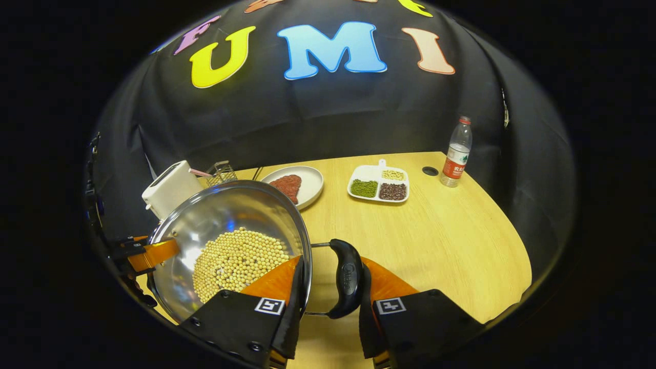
[request] camera distance: the pot near (x=220, y=215) less than the wooden table near (x=441, y=241)? Yes or no?
[reply] Yes.
[request] If you measured straight from the pot near (x=220, y=215) to the white plate near (x=307, y=179) with a ruler, what would you get (inches)?
[reply] 12.4 in.
[request] Estimate depth: the spot at (x=321, y=146). Measure in inches.
[reply] 24.5 in.
[request] Estimate the distance between the camera and the white plate near (x=307, y=179). Measure in inches.
[reply] 20.1 in.
[request] Need the closer of the spot at (x=226, y=199) and the spot at (x=343, y=201) to the camera.
[reply] The spot at (x=226, y=199).
[request] Determine whether the spot at (x=281, y=216) or the spot at (x=209, y=139) is closer to the camera.
[reply] The spot at (x=281, y=216).
[request] Along the viewing direction, how far away is the spot at (x=334, y=144) (inches)?
[reply] 24.2 in.
[request] Now find how far the wooden table near (x=441, y=241) is from the spot at (x=226, y=199). Measure in inches.
[reply] 15.9 in.
